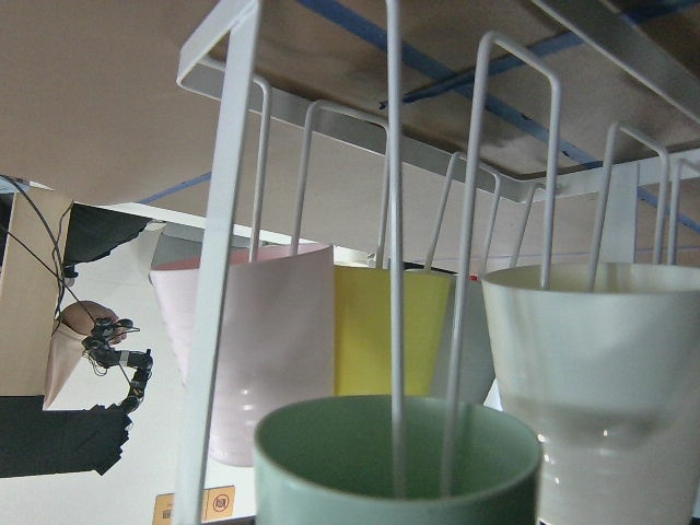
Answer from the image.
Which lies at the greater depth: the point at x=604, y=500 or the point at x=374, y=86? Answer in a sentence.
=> As for the point at x=604, y=500 and the point at x=374, y=86, the farther away is the point at x=374, y=86.
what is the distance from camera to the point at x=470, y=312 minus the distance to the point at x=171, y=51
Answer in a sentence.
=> The additional distance from the camera to the point at x=470, y=312, beyond the point at x=171, y=51, is 2.7 inches.
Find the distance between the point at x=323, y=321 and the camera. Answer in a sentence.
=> The camera sees the point at x=323, y=321 at a depth of 7.9 inches.
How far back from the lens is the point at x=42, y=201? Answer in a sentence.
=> Measured from the camera, the point at x=42, y=201 is 39.9 inches away.
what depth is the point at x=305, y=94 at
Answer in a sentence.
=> The depth at the point at x=305, y=94 is 9.3 inches.
